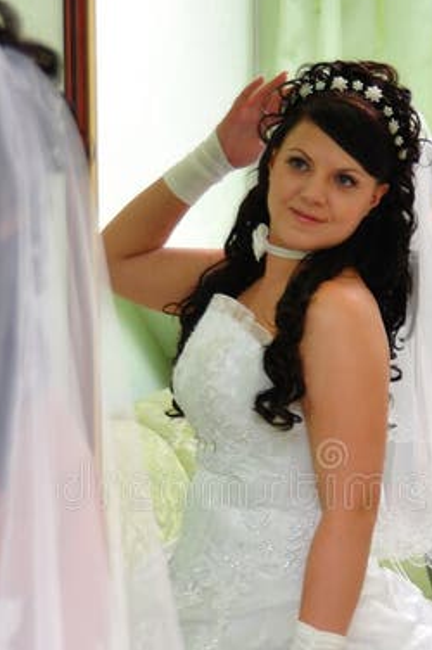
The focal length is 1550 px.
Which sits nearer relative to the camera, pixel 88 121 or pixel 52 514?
pixel 52 514

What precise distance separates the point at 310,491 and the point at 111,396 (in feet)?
1.54

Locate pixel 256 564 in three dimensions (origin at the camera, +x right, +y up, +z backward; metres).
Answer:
(0.05, -0.31, -1.97)

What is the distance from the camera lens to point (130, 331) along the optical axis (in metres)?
2.03

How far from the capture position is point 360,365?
6.39 feet

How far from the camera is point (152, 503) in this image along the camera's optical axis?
6.46 ft

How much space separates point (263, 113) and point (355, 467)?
461mm

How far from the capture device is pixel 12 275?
1.34m

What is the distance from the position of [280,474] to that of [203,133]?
17.5 inches

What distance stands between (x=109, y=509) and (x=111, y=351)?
16cm

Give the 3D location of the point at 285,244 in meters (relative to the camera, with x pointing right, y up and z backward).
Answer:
(0.09, 0.10, -1.99)

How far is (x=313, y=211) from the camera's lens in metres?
1.98

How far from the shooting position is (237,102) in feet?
6.54

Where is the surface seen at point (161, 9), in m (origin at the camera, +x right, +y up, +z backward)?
(-0.07, 0.40, -2.01)

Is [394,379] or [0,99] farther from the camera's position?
[394,379]

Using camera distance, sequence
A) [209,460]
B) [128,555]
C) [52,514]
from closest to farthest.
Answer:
[52,514] < [128,555] < [209,460]

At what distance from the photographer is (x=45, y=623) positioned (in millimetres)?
1323

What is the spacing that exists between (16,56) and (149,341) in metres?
0.66

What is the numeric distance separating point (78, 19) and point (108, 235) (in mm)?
278

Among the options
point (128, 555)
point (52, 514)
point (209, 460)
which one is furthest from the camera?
point (209, 460)

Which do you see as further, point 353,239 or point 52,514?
point 353,239

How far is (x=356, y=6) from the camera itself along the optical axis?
1.94 metres

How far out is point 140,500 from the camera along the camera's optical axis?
6.07ft
